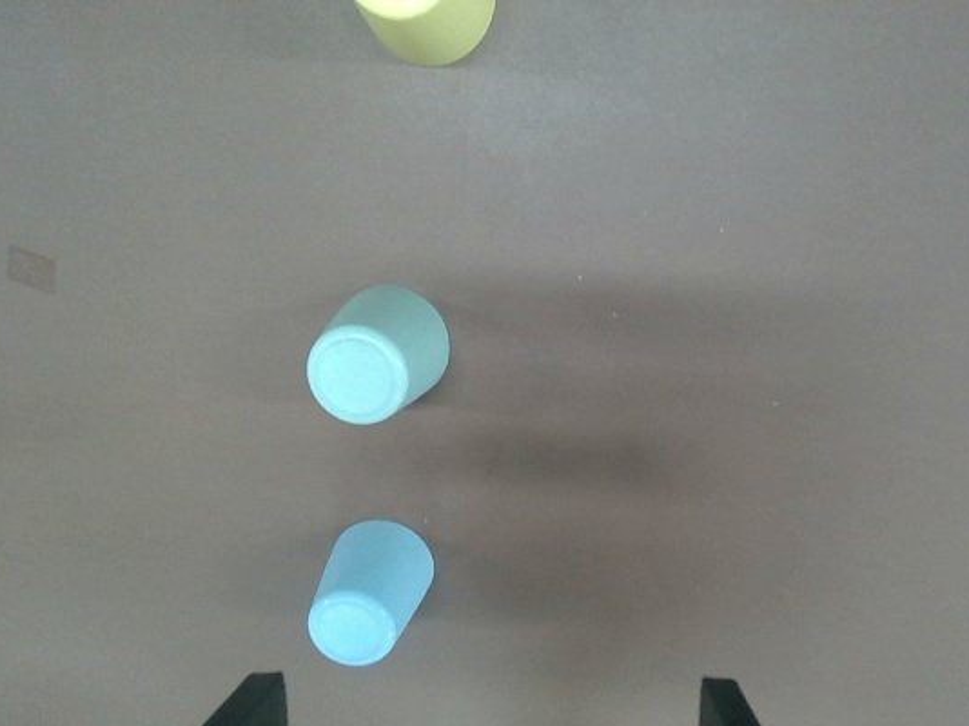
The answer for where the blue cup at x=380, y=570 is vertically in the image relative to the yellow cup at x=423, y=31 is down.
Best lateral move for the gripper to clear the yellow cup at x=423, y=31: right.
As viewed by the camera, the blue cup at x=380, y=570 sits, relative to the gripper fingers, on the left.
